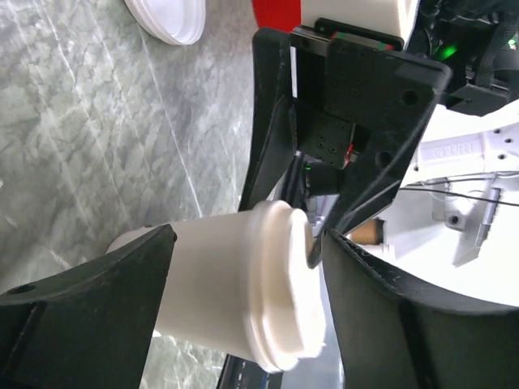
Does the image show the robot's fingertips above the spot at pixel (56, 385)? Yes.
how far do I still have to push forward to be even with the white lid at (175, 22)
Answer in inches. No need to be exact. 8 in.
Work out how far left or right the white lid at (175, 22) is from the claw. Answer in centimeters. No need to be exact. Left: 6 cm.
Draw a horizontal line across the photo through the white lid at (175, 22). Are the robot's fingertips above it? No.
